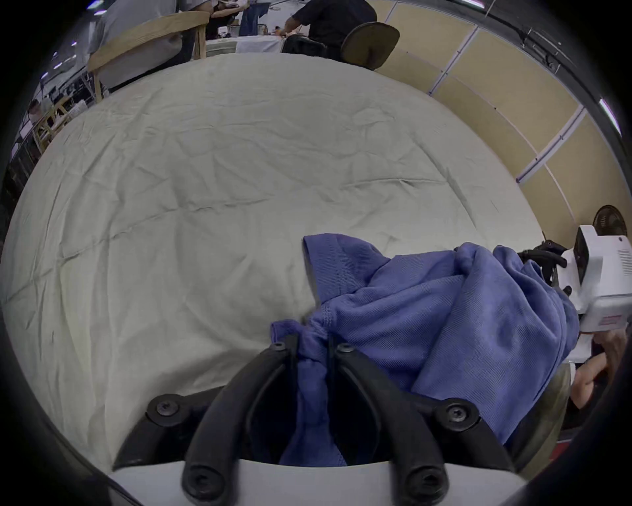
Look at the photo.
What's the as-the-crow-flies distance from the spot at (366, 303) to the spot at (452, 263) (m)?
Straight line: 0.079 m.
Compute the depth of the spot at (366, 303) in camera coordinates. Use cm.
It's 10.0 cm away.
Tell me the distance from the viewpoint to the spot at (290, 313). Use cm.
I'd say 10.0 cm.
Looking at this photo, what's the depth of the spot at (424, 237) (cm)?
Roughly 14.8 cm.
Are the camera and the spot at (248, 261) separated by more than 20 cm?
no
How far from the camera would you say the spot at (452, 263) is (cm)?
Maybe 11.8 cm.
